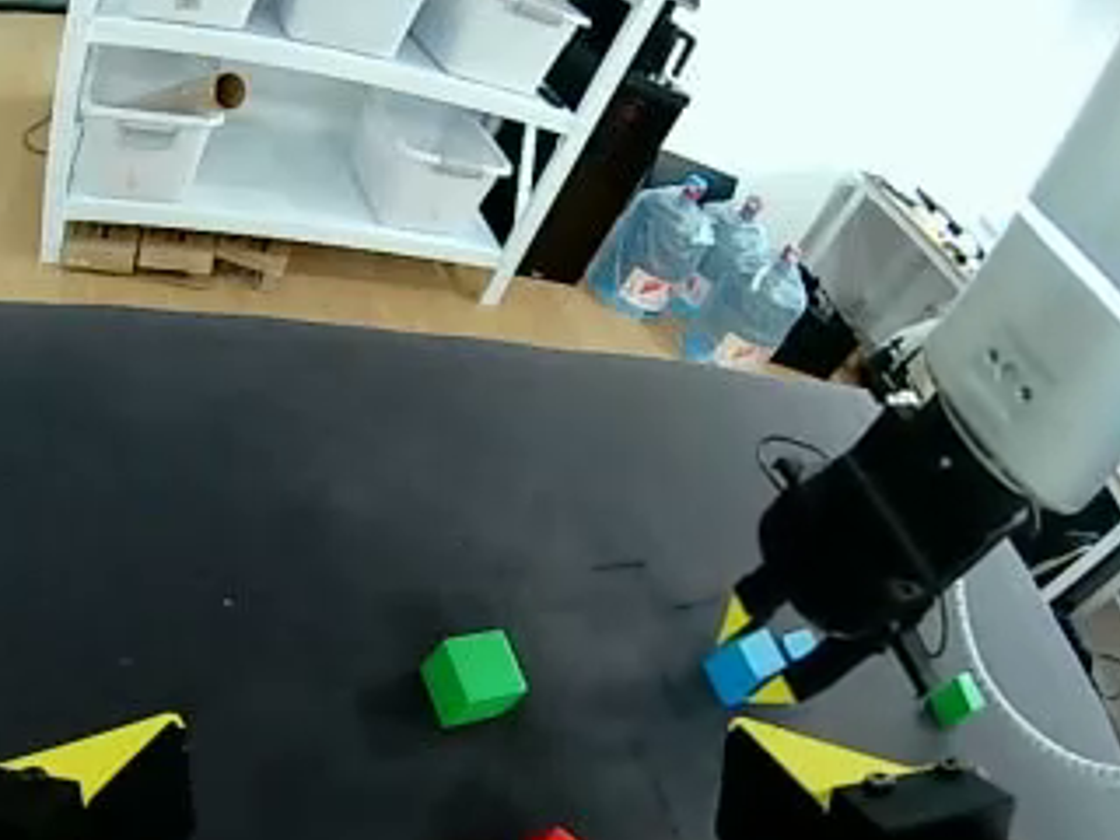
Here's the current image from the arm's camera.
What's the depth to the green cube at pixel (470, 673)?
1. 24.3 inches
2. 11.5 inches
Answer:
2.
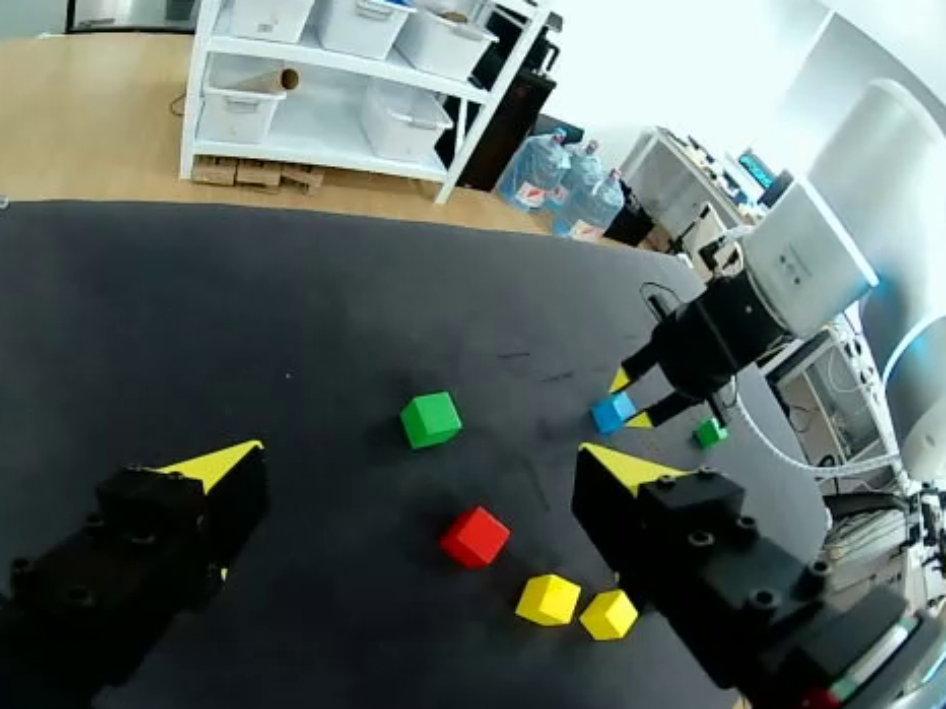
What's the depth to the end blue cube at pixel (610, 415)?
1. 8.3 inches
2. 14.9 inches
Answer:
2.
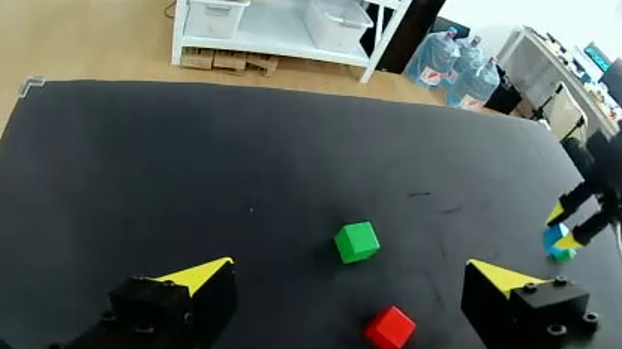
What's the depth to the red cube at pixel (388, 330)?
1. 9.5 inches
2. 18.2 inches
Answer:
1.
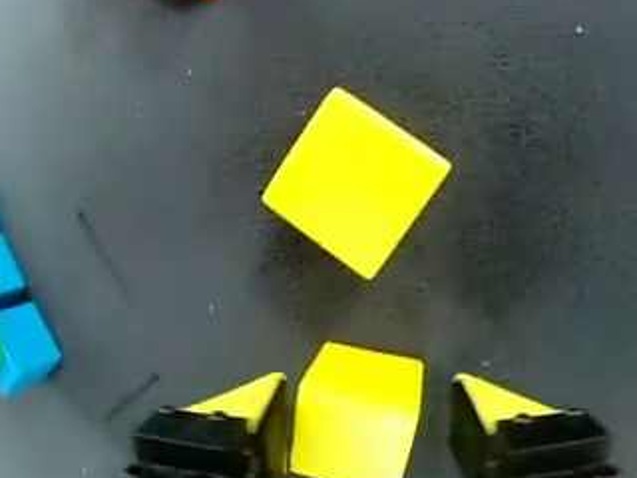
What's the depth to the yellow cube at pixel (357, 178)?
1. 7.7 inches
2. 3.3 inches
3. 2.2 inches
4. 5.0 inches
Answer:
2.
